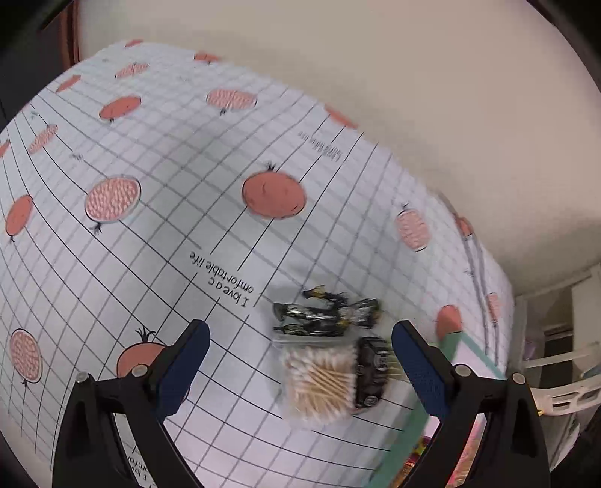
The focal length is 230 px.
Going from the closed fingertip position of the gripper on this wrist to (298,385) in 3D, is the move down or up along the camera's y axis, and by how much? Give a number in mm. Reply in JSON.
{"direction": "down", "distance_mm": 55}

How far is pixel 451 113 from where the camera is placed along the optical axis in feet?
0.84

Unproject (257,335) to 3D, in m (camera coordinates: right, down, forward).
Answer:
(-0.035, 0.064, 0.183)

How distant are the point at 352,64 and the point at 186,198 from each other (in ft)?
1.10

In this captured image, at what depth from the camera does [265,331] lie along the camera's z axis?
18.6 centimetres

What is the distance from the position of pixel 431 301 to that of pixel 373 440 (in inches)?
7.15

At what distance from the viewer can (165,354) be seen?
0.07 m

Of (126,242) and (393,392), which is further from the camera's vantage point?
(393,392)

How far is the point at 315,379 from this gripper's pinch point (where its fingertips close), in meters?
0.06

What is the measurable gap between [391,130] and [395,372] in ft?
1.23

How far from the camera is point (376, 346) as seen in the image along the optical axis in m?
0.19

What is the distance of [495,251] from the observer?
0.39 metres

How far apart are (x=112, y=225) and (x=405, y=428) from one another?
0.38 meters

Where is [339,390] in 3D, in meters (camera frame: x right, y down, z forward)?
(0.033, 0.109, 0.166)

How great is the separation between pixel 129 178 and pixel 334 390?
0.28 m

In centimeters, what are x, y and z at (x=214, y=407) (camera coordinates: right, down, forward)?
(-6.9, 12.2, 15.1)

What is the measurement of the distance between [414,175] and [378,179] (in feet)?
0.29

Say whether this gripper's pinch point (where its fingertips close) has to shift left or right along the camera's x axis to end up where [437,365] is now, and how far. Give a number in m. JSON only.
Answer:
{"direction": "right", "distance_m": 0.051}

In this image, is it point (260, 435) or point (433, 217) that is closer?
point (260, 435)

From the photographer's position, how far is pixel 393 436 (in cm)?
18.5

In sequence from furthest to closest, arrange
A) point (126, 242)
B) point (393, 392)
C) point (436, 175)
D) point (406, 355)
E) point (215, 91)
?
point (436, 175) → point (215, 91) → point (393, 392) → point (126, 242) → point (406, 355)

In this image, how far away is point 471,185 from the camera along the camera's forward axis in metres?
0.33

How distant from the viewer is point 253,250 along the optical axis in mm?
205

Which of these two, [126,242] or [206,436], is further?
[126,242]

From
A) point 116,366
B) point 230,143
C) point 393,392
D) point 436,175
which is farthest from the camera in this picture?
point 436,175

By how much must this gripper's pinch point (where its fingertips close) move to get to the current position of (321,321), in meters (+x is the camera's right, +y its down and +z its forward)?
(0.017, 0.014, 0.045)

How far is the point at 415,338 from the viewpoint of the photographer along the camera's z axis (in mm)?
85
